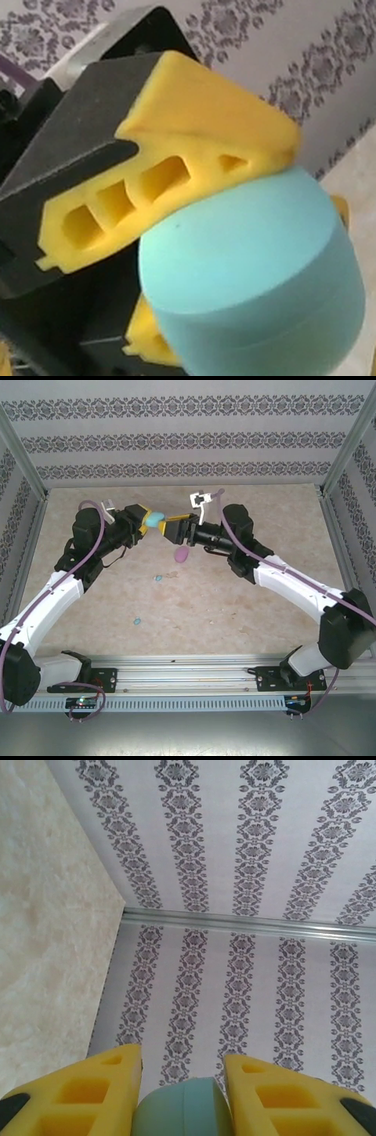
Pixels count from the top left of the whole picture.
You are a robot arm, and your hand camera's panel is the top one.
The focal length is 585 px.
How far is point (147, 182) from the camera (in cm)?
12.8
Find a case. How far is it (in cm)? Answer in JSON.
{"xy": [255, 283], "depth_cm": 10.1}
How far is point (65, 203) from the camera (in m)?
0.128
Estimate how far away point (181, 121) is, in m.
0.123
